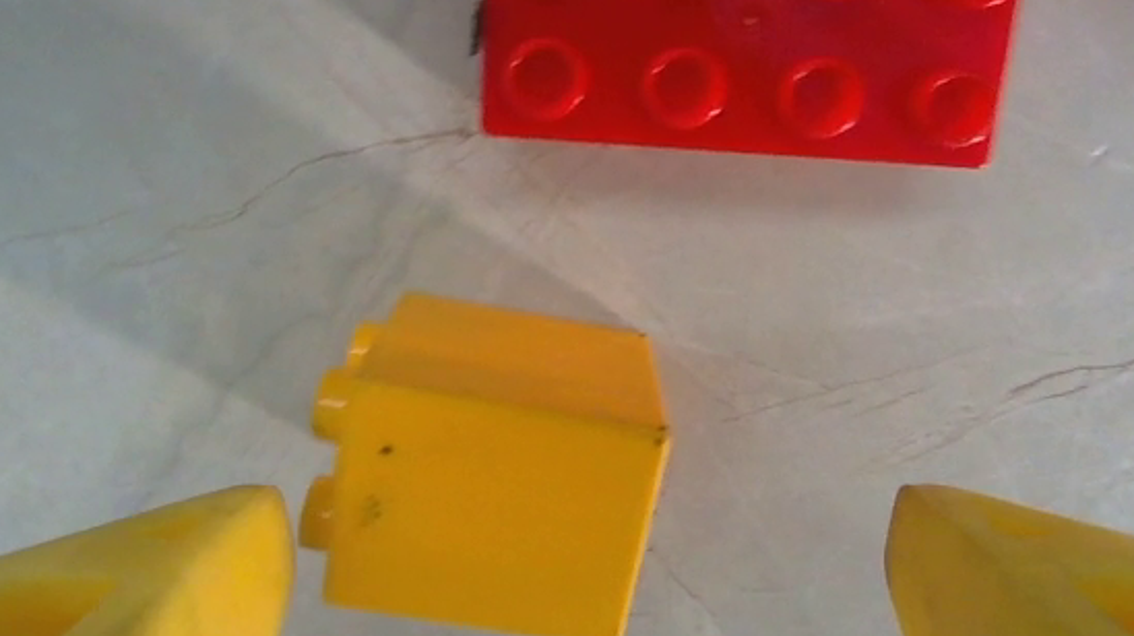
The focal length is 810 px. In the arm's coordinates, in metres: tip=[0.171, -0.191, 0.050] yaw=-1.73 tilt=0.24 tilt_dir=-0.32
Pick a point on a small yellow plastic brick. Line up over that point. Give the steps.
Small yellow plastic brick: at (488, 471)
Going straight down, the gripper lands at: (587, 503)
Gap right in the picture: about -0.012 m
Gap up in the picture: about 0.004 m
Picture right, in the arm's axes = (cos(yaw), sin(yaw)) = (cos(-1.73), sin(-1.73)) = (-0.159, -0.987)
Picture up, in the arm's axes = (-sin(yaw), cos(yaw)) = (0.987, -0.159)
Move = gap right * picture right + gap up * picture up = -0.012 * (-0.159, -0.987) + 0.004 * (0.987, -0.159) = (0.006, 0.011) m
New position = tip + move = (0.171, -0.191) + (0.006, 0.011) = (0.177, -0.180) m
Length of the move = sqrt(0.006^2 + 0.011^2) = 0.013 m
Already lined up (within 0.02 m)? 0.013 < 0.02, so yes
